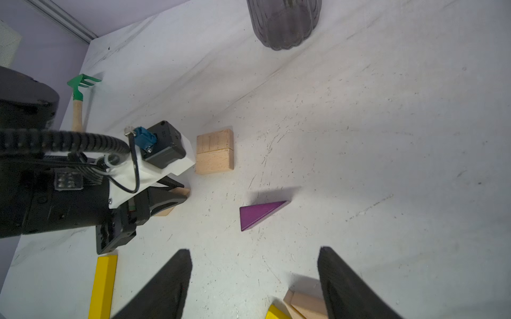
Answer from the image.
gripper translation to the yellow bar at pixel column 107, row 263 (centimetres; positive means right and up and forward):
[-24.8, -19.8, +13.2]
sideways offset of the rectangular block at pixel column 217, row 161 from fingertips (centimetres; count right as positive):
-5.5
viewer distance to the rectangular block at pixel column 217, row 161 (centimetres):
27.0
